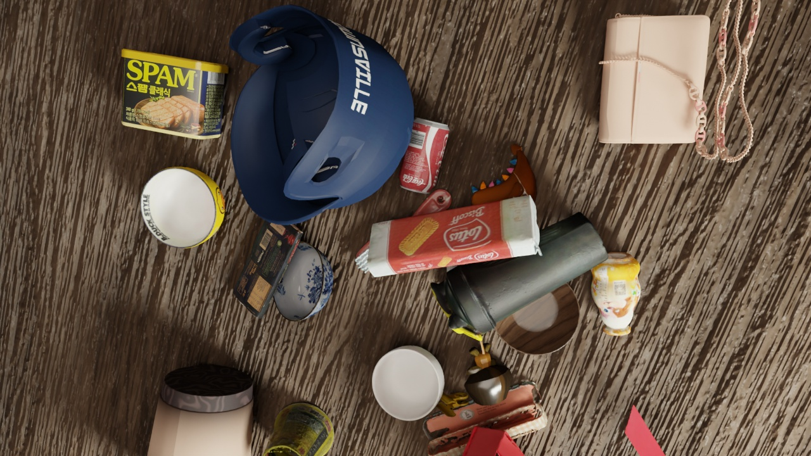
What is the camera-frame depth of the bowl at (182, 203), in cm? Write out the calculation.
Opposite edges: (140, 207), (225, 207)
Physical size across the line of sight ≈ 12.5 cm
Apparent size = 225 − 140 = 85 px
Focal length ≈ 580 px
Distance = focal length × physical size / apparent size = 580 × 12.5 / 85 = 85.3 cm
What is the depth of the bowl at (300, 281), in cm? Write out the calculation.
Opposite edges: (321, 252), (288, 319)
Physical size across the line of sight ≈ 11.0 cm
Apparent size = √((321 − 288)² + (319 − 252)²) = 75 px
Distance = focal length × physical size / apparent size = 580 × 11.0 / 75 = 85.1 cm
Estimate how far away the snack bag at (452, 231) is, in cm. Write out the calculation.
Opposite edges: (367, 249), (537, 223)
Physical size across the line of sight ≈ 22.4 cm
Apparent size = √((537 − 367)² + (249 − 223)²) = 172 px
Distance = focal length × physical size / apparent size = 580 × 22.4 / 172 = 75.5 cm
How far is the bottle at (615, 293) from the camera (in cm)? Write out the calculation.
Opposite edges: (615, 252), (615, 335)
Physical size across the line of sight ≈ 11.3 cm
Apparent size = 335 − 252 = 83 px
Distance = focal length × physical size / apparent size = 580 × 11.3 / 83 = 79.0 cm
